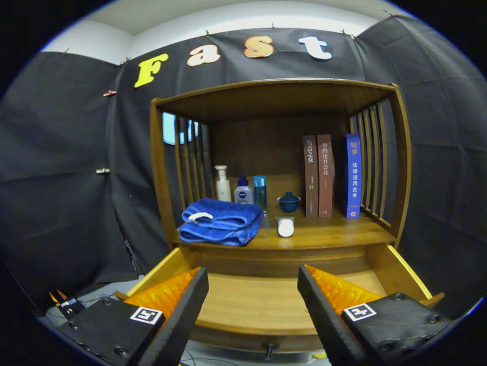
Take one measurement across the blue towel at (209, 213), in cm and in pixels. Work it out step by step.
Physical size: about 17.0 cm
Edges: (185, 210), (255, 219)
Apparent size = sqrt((255 - 185)^2 + (219 - 210)^2) = 71 px
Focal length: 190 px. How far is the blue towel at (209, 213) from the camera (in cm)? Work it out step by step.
Distance from the camera = focal length * physical size / apparent size = 190 * 17.0 / 71 = 45.5 cm
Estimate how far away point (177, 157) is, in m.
0.459
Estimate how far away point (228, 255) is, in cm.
50.8
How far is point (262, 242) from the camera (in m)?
0.400
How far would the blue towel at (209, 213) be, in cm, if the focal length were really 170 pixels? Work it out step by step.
Distance from the camera = focal length * physical size / apparent size = 170 * 17.0 / 71 = 40.7 cm
